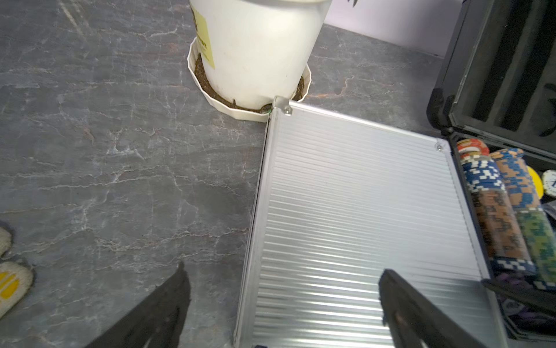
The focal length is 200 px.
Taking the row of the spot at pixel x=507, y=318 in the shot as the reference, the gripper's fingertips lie above it.
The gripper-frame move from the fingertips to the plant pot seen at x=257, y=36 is 19 millimetres left, 109 millimetres up and 140 millimetres forward.
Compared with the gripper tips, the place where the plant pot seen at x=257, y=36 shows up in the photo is higher.
